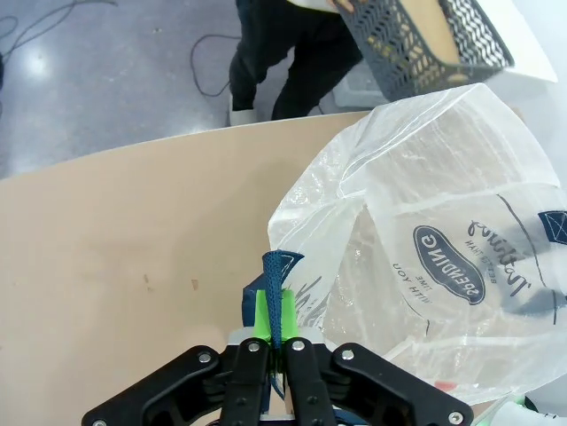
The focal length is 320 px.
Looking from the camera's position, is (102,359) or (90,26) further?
(90,26)

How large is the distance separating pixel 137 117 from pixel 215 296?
3.782 ft

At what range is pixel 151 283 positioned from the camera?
35.3 centimetres

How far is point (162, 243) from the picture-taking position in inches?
14.37

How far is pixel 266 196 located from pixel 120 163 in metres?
0.19

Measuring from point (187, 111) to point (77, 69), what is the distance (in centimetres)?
62.7

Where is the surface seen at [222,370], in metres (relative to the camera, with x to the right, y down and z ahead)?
(-0.021, 0.052, 0.099)

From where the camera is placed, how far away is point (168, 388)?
0.274 ft

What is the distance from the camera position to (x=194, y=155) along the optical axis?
0.40 metres

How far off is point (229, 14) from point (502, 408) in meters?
2.02

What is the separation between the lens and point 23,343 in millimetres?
289

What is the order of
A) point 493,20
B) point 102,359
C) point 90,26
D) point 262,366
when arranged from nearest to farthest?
point 262,366 → point 102,359 → point 493,20 → point 90,26

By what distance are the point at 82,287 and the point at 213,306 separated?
16.4 cm

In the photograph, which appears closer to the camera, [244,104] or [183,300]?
[183,300]

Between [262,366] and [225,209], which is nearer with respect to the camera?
[262,366]

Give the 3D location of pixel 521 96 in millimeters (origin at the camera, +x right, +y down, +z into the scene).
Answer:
(1134, -575, 1158)

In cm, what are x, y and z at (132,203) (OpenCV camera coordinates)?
(-18.5, -1.6, 36.4)

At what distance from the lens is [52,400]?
28.4 centimetres

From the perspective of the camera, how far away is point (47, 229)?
327 millimetres

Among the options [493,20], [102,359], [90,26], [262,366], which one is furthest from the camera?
[90,26]

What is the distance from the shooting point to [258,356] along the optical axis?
0.10m

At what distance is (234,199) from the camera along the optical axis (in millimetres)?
399

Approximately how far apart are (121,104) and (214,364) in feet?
4.71
